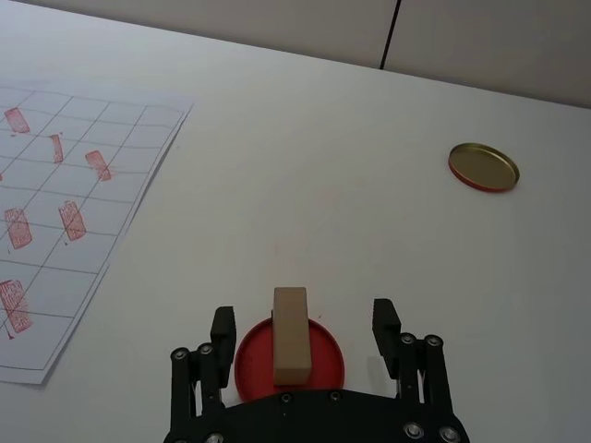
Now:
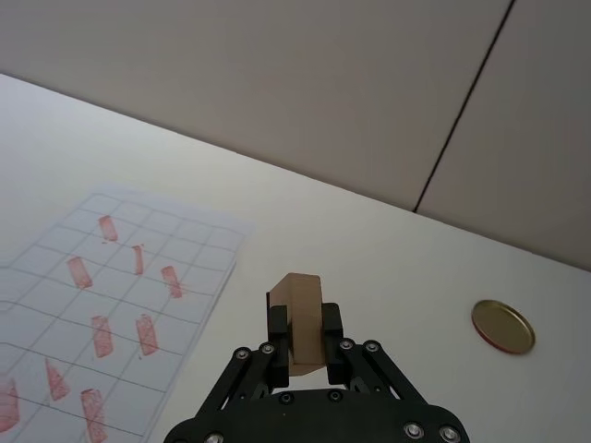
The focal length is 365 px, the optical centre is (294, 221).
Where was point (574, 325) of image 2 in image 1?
[562, 159]
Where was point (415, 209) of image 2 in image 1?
[381, 66]
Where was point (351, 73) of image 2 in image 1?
out of view
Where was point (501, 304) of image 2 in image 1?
[481, 145]
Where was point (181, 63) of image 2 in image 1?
out of view
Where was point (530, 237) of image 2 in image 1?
[512, 77]
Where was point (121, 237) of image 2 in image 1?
[34, 128]
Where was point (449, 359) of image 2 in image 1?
[424, 205]
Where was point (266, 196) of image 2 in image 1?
[206, 69]
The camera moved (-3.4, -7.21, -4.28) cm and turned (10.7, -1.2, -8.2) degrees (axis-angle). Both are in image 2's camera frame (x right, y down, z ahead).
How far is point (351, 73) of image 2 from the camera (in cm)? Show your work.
In image 1: out of view, so can't triangulate
Depth by eye ≈ 44.1 cm
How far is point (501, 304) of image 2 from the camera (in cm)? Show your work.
In image 1: (481, 145)
Lens distortion: small
Corrected for the turn = (481, 145) rotated by (-10.7, 1.2, 8.2) degrees = (492, 241)
Parallax in y = 241 - 304 = -63 px
Pixels from centre = 241 - 221 = 20 px
Depth = (focal length × move down - pixels from centre × move ahead) / parallax = (365 × (-7.21) - 20 × (-4.28)) / (-63) = (-2631.65 - (-85.6)) / (-63) = -2546.05 / (-63) = 40.4 cm
